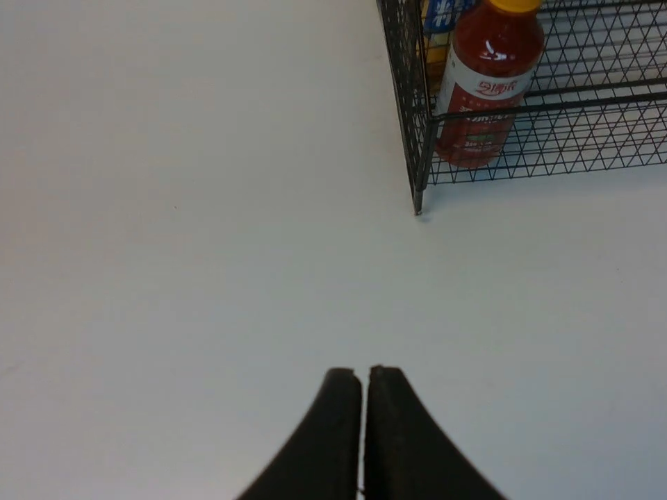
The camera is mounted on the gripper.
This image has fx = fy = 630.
How much distance separates the camera from the point at (75, 110)?
about 20.2 inches

Find the worktop. Give the pixel, then the depth in inches.
(112, 243), 18.0 inches

